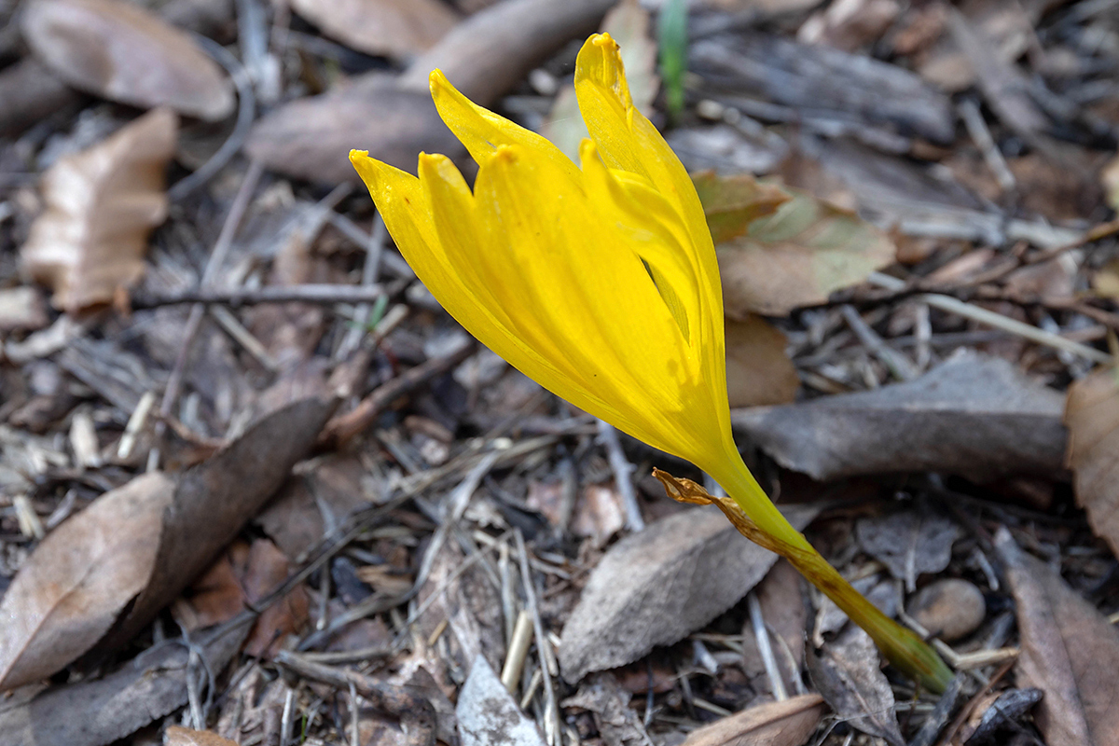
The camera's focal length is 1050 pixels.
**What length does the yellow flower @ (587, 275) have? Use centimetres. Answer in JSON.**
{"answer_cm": 8.5}

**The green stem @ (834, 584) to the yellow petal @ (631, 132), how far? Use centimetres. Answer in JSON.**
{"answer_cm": 6.2}

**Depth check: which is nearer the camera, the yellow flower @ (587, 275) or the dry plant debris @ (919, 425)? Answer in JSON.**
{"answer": "yellow flower"}

